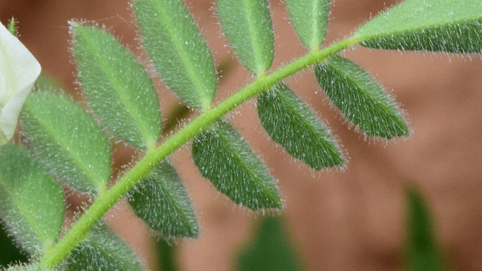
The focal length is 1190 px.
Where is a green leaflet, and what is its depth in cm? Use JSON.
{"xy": [463, 15], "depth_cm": 8.1}
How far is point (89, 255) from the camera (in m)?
0.09
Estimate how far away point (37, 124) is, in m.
0.09
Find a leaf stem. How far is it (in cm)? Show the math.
Pixel: (176, 143)
Edges: (39, 261), (354, 36)
Size in pixels = √((354 - 39)² + (261 - 36)²) = 387 px
Real size ≈ 2.8 cm
Depth = focal length × real size / size in pixels = 1190 × 2.8 / 387 = 8.6 cm
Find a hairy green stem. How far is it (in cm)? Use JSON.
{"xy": [78, 233], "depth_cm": 8.6}
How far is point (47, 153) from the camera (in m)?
0.09
